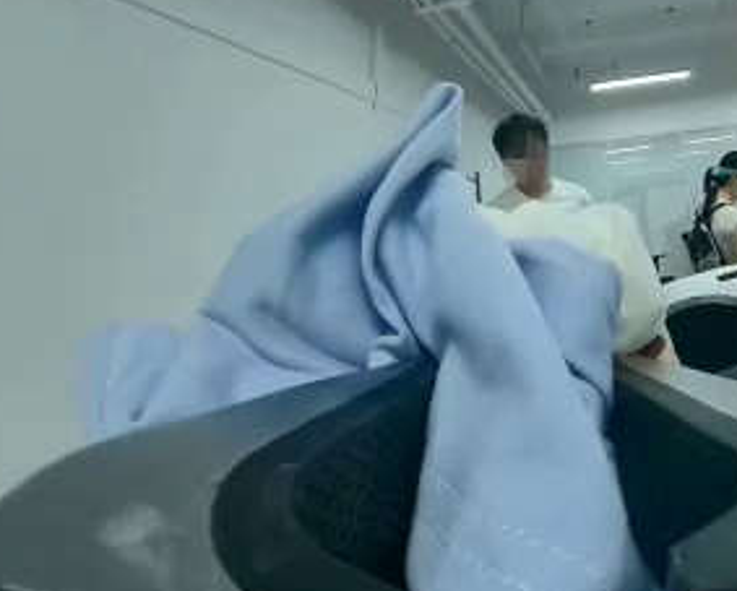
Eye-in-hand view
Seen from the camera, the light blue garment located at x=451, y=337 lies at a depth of 0.09 metres.
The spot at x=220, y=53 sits 1.47 metres from the camera.
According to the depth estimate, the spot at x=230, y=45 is 1.49 metres from the camera.
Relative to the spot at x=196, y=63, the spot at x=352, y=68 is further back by 0.75 metres.
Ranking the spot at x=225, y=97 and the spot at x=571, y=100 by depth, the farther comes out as the spot at x=571, y=100.
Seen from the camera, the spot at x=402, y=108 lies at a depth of 2.59 metres.
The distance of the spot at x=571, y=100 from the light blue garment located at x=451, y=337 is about 5.60 metres.
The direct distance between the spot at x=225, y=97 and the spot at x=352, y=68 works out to 0.96 metres.
